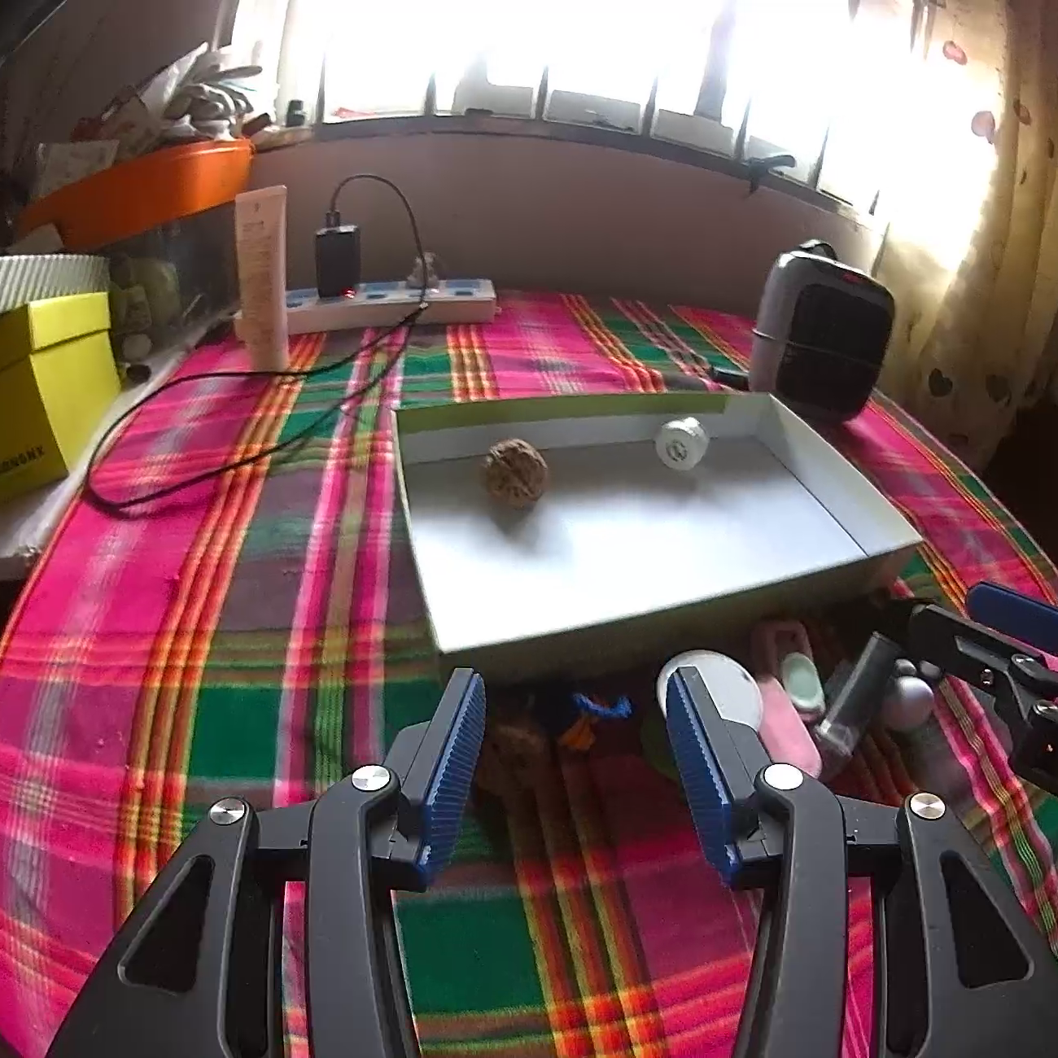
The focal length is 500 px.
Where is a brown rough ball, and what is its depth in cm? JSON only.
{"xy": [513, 465], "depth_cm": 22.6}
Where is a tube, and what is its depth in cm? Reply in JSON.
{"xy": [260, 211], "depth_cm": 23.6}
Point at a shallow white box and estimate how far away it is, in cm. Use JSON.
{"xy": [636, 560], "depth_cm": 22.6}
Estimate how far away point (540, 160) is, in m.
0.476
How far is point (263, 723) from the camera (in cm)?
14.3
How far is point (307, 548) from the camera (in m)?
0.204
